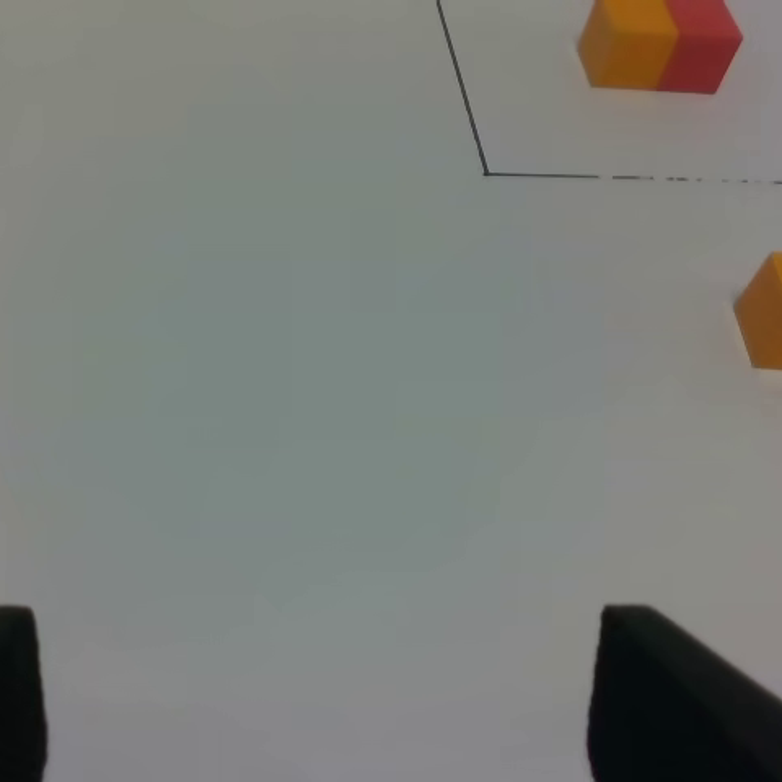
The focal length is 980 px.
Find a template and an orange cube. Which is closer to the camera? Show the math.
Template: pixel (553, 123), depth ≈ 56.3 cm
Orange cube: pixel (781, 308), depth ≈ 45.3 cm
Compare the depths: 45.3 < 56.3
Closer to the camera: orange cube
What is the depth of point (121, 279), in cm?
45.5
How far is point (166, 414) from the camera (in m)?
0.412
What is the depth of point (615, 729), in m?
0.116
